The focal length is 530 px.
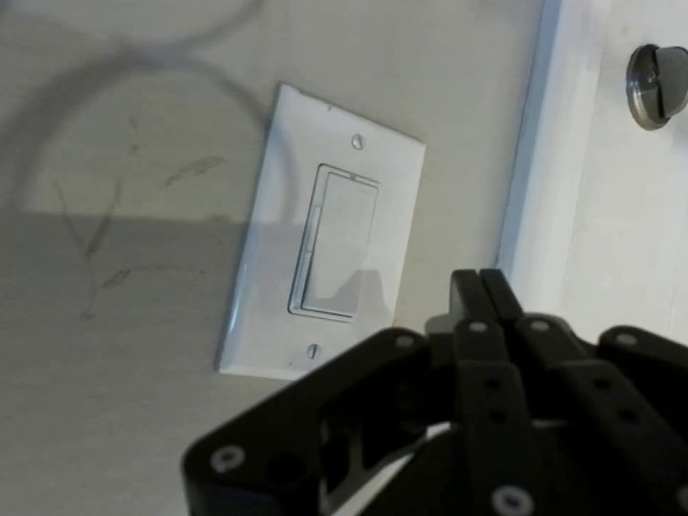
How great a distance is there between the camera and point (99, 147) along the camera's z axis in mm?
196

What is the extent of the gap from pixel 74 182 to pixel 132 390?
7.9 cm

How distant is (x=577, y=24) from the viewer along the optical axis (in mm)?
308

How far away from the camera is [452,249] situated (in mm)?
280

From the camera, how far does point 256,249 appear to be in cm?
22.3

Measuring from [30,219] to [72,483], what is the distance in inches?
3.72

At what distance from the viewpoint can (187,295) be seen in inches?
8.36

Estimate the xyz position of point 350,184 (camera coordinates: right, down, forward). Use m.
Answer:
(0.003, -0.034, 0.242)

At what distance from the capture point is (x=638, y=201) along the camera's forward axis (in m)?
0.378

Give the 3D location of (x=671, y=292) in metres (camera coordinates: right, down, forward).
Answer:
(0.266, 0.028, 0.408)

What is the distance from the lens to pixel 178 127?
0.208m

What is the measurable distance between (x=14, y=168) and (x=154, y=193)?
0.143ft

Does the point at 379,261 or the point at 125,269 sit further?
the point at 379,261

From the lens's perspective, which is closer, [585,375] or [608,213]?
[585,375]

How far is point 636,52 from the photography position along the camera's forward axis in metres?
0.366

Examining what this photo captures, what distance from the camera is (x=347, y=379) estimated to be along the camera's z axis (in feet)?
0.349

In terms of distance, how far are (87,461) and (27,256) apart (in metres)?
0.076

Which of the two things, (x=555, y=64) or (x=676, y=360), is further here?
(x=555, y=64)

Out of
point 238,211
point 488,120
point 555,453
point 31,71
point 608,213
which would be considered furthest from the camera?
point 608,213

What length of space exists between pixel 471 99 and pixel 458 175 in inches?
1.66

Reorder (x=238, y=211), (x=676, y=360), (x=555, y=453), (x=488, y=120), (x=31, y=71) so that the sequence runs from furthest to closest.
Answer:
(x=488, y=120) → (x=238, y=211) → (x=31, y=71) → (x=676, y=360) → (x=555, y=453)

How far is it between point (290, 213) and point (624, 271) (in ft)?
0.880

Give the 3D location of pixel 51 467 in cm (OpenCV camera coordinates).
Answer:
(-10.2, 7.4, 19.3)
